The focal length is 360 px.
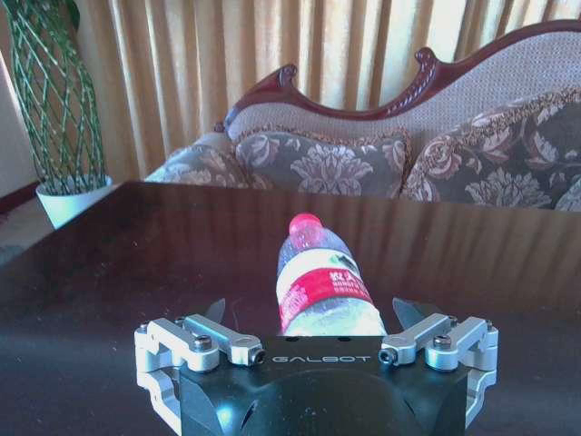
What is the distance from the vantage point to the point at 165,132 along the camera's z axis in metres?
2.25

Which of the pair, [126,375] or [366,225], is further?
[366,225]

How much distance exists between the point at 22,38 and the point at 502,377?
1.90m

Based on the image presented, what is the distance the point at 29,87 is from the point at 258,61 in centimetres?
112.7

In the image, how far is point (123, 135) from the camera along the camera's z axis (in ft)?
7.54

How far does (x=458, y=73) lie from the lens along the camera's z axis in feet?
4.83

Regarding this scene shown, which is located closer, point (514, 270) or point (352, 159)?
point (514, 270)

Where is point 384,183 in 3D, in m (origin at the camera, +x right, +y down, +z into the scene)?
(0.364, -0.157, 1.407)

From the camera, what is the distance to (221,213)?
444 mm

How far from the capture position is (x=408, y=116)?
1.53 meters

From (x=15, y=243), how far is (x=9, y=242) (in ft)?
0.21

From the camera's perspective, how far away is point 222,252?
369 millimetres

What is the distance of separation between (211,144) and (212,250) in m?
1.21

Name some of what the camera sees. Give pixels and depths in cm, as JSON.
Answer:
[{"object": "bottle", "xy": [322, 291], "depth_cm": 22.5}, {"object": "sofa", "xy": [409, 154], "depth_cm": 143.1}]

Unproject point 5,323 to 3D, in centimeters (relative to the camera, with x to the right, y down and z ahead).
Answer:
(-22.4, 7.9, 27.8)

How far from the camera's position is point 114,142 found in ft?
7.62

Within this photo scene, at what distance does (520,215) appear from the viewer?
1.498ft

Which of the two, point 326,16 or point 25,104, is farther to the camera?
point 326,16
